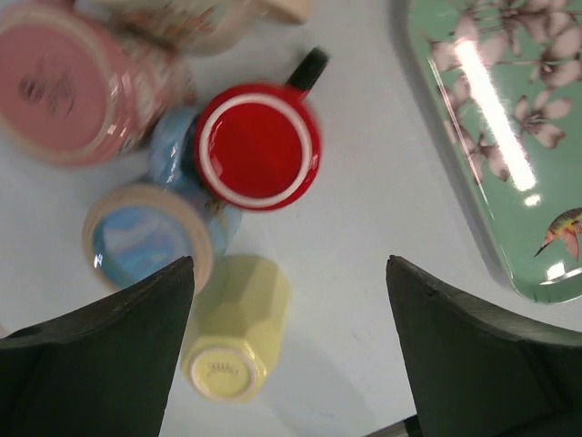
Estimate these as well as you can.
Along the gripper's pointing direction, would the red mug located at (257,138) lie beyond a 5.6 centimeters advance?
yes
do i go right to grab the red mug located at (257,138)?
no
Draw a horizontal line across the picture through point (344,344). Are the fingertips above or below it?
above
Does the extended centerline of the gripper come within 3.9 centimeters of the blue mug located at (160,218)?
no
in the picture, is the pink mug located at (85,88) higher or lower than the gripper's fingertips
higher
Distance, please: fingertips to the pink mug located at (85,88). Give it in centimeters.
14.3 centimeters
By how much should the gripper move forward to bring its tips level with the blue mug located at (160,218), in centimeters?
5.3 centimeters
